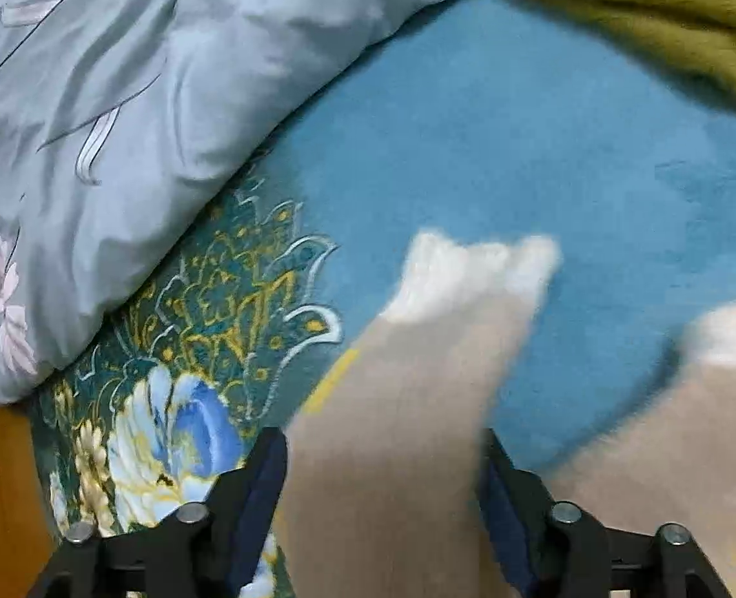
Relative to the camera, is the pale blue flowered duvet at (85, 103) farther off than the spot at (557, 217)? yes
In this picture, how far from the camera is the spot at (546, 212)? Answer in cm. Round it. 17
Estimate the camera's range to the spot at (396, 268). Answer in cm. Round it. 20
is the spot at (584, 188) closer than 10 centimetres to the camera no
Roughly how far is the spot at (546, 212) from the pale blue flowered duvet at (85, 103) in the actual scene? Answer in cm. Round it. 34
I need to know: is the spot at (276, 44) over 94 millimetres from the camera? yes
